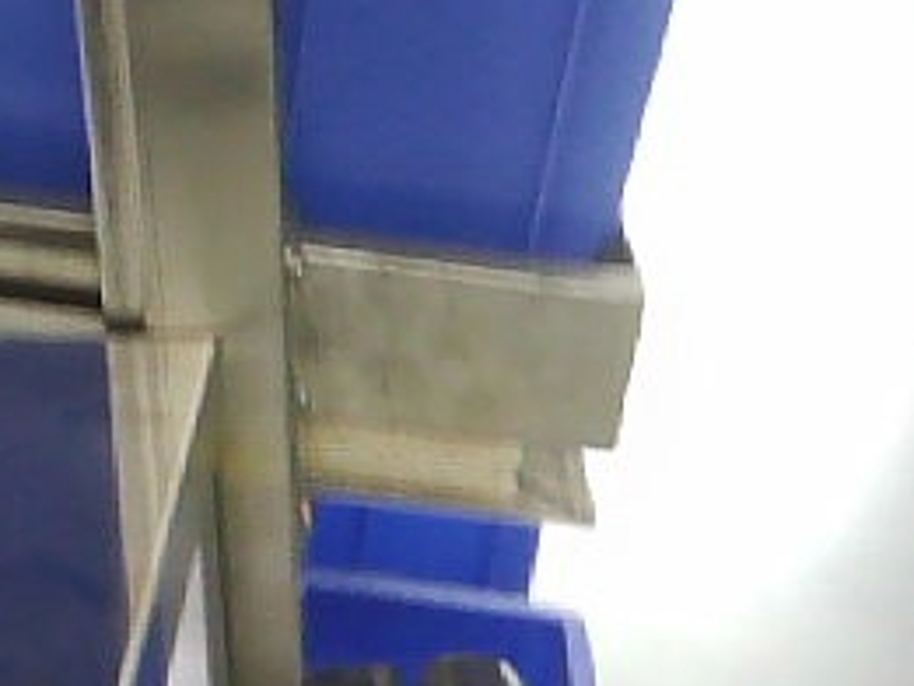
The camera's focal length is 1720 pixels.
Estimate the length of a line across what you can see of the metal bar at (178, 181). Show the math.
Real span: about 6.0 cm
Edges: (100, 188), (278, 174)
Span in the image = sqrt((278 - 100)^2 + (188 - 174)^2) = 179 px
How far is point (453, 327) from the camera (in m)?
0.661
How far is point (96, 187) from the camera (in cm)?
58.2
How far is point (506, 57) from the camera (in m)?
0.665
